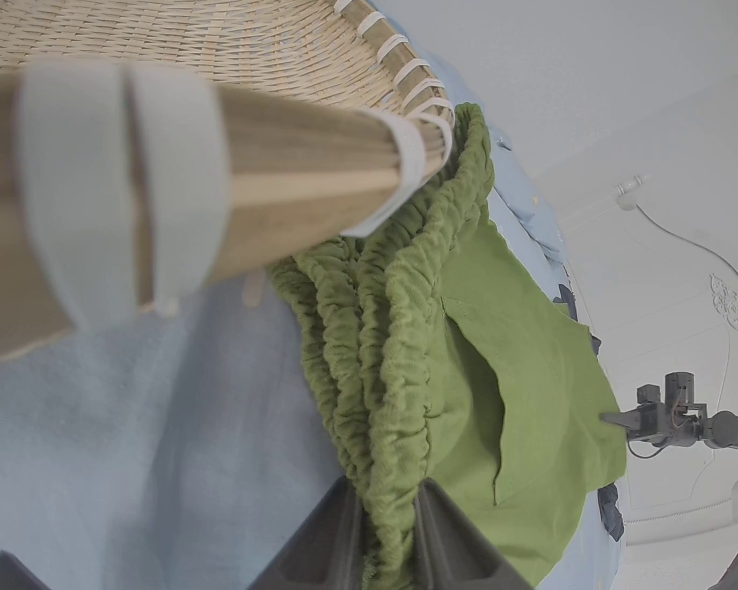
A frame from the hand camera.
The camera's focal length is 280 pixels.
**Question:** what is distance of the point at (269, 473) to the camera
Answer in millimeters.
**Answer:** 70mm

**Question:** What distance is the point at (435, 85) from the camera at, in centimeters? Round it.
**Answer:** 8cm

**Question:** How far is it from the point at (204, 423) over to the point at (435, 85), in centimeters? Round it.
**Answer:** 13cm

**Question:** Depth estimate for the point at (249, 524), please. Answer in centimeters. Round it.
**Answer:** 6cm

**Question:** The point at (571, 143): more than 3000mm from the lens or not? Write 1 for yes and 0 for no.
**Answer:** 0

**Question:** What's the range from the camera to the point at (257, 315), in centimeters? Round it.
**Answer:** 9cm

